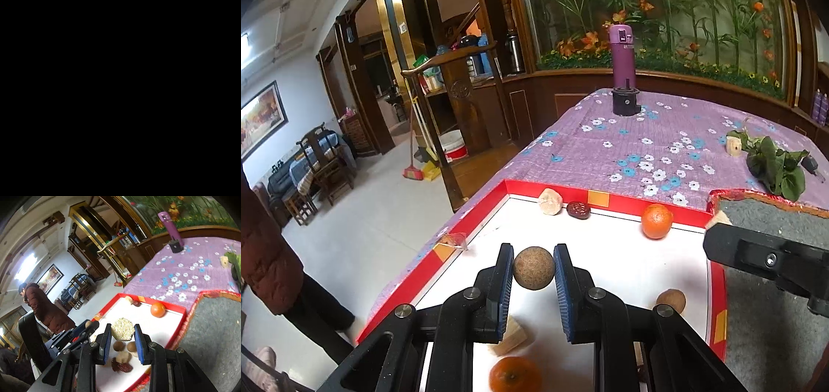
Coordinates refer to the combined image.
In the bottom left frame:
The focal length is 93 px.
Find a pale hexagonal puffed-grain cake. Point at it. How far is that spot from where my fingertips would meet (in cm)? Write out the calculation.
Where the fingertips would meet: pixel (122, 328), depth ≈ 12.9 cm
Pale hexagonal puffed-grain cake: pixel (123, 329), depth ≈ 11.5 cm
Ahead = object depth − fingertip depth = 11.5 − 12.9 = -1.4 cm
Right of the fingertips ≈ 0.1 cm
Down from the fingertips ≈ -0.3 cm
Total distance = √(ahead² + right² + down²) = √((-1.4)² + 0.1² + (-0.3)²) = 1.4 cm
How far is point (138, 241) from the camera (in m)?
1.278
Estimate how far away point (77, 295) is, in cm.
313.1
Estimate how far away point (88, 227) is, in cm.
152.8
